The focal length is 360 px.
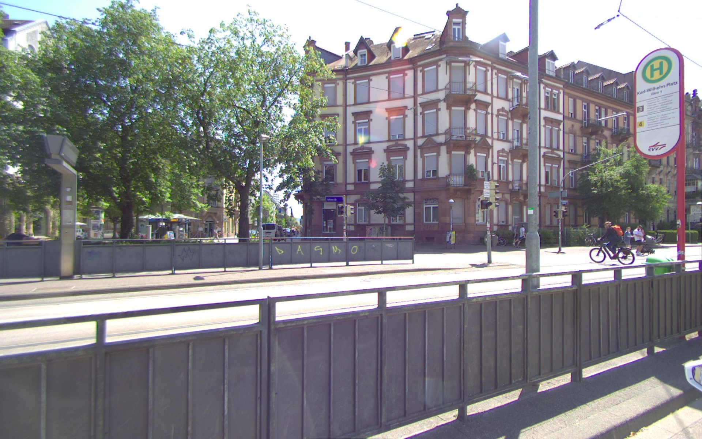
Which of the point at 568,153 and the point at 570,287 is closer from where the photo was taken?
the point at 570,287

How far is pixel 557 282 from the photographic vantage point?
955cm

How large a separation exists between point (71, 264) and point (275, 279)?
517 cm

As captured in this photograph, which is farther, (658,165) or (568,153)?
(658,165)

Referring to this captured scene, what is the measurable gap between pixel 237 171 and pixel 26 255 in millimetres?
12264

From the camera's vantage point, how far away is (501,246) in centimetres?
2629

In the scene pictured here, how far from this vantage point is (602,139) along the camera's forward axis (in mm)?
41452

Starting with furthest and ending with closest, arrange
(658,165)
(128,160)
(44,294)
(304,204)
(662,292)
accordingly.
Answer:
(658,165)
(304,204)
(128,160)
(44,294)
(662,292)

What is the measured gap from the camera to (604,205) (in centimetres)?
3283

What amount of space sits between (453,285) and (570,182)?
119 feet

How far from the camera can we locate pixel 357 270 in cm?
1114

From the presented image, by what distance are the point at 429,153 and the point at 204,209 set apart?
45805 millimetres

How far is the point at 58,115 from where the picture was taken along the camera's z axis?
51.0 ft

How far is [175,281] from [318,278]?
360 centimetres

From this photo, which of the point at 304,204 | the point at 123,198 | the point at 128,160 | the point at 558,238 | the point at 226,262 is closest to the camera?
the point at 226,262

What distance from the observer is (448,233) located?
2648cm

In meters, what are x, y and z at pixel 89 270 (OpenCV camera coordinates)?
(-6.85, 1.21, 9.34)

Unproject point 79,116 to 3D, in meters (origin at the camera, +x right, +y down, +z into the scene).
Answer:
(-13.80, -5.11, 18.08)

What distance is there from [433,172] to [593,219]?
2226 centimetres

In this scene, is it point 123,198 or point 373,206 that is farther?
point 373,206

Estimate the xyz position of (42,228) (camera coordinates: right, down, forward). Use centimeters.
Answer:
(-3082, 63, 3562)

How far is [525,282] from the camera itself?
31.3ft

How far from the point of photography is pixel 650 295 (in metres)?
4.01
